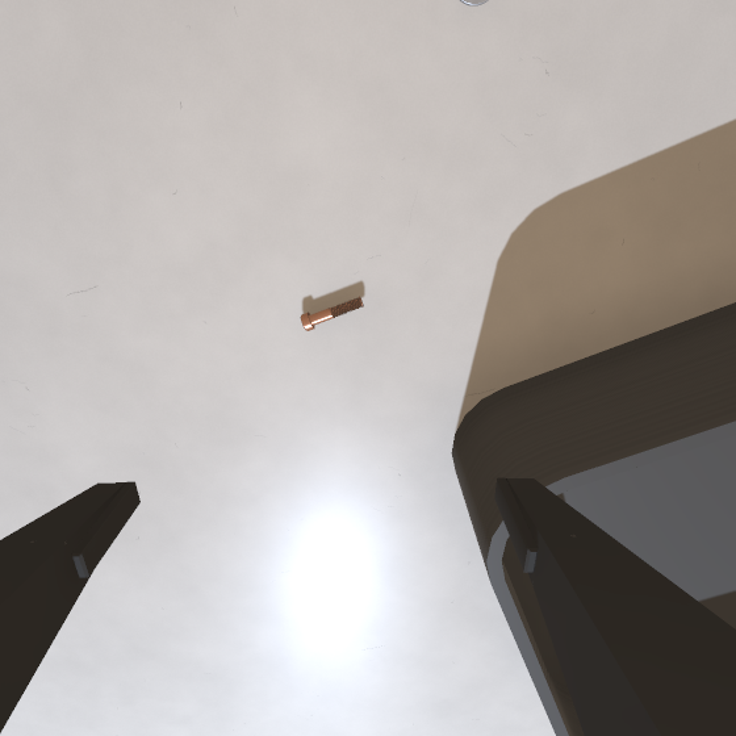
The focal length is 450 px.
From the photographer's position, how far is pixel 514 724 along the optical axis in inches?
14.82

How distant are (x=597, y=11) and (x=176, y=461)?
1.019 feet

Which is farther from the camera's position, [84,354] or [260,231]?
[84,354]

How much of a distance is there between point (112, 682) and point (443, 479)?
31.3cm

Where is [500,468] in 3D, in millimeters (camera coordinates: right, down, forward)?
(61, 46, 207)

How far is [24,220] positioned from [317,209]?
5.67 inches

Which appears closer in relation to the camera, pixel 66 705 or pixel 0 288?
pixel 0 288

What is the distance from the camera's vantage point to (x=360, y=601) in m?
0.321

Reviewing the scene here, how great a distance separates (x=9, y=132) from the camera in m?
0.206

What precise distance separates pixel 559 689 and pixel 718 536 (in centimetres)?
16.6

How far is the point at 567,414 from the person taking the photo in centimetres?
21.3

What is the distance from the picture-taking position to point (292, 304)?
238mm

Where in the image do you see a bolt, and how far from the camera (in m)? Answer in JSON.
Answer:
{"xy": [329, 313], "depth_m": 0.232}

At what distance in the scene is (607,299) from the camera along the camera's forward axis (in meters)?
0.238

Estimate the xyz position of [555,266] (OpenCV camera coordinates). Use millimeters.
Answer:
(96, -52, 231)

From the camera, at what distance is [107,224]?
8.72 inches

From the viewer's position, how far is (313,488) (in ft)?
0.928

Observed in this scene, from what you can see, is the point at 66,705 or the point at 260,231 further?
the point at 66,705
